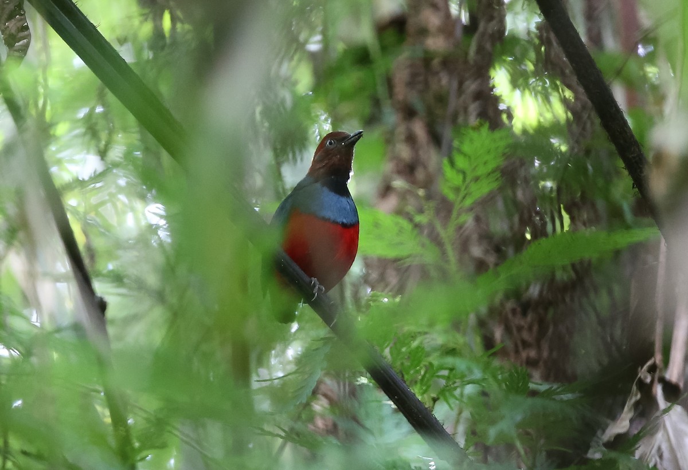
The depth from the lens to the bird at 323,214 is 0.875 metres.
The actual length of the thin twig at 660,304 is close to 0.115 metres.
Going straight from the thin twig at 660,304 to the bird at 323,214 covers 0.309 metres.
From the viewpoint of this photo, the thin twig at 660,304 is 0.779 metres away.
